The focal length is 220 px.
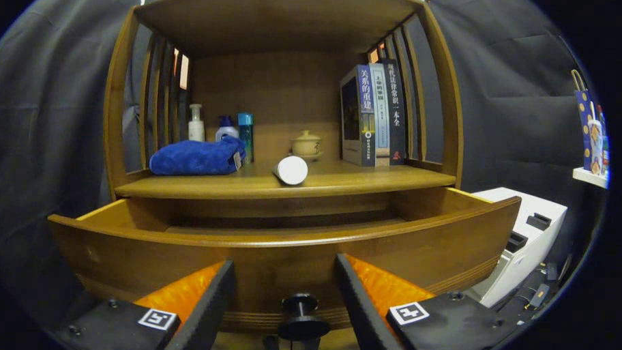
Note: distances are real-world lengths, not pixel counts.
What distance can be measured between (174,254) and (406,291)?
16.7 cm

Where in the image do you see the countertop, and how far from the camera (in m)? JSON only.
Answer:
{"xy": [372, 179], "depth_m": 0.344}

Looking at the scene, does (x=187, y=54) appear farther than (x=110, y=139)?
Yes

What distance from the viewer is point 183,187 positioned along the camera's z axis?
0.29m

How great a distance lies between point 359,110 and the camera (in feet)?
1.55

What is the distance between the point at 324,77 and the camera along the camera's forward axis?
640 millimetres

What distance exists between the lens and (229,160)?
0.41m

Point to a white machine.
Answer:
(522, 239)

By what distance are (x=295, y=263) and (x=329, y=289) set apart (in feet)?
0.15

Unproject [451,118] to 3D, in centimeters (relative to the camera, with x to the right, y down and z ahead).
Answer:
(24.5, -10.8, 31.7)

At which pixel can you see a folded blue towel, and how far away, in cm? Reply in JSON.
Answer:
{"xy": [196, 158], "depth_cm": 38.2}

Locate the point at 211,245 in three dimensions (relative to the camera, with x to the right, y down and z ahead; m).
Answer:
(-0.073, 0.062, 0.147)

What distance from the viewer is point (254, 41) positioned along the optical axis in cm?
51.1

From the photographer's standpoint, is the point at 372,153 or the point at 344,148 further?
the point at 344,148

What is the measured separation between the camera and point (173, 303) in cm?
7.9

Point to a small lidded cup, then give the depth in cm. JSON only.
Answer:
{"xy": [307, 144], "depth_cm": 56.0}

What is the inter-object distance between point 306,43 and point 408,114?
38.1cm

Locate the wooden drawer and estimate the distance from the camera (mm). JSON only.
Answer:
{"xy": [278, 251], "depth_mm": 154}

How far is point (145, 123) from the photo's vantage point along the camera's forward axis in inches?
14.18

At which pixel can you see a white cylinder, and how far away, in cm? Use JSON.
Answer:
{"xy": [292, 170], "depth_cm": 30.8}

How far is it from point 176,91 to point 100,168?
2.288ft

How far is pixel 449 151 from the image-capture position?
33.6 cm

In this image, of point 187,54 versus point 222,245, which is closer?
point 222,245
